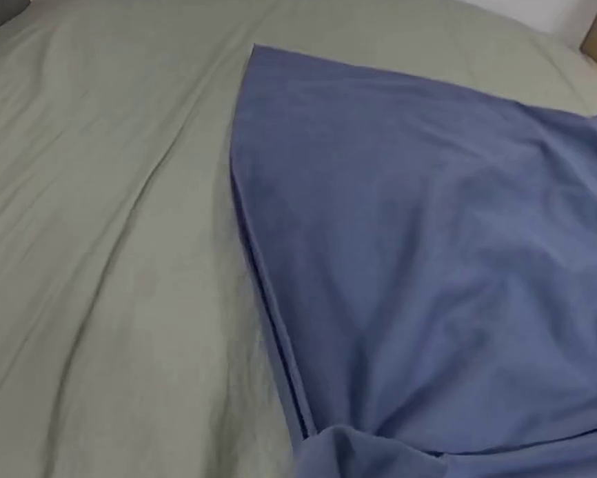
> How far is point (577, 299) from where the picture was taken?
Somewhere near 22.0 centimeters.
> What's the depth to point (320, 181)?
It's 26.6 centimeters away.
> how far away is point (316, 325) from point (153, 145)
Estimated: 19.0 centimeters.
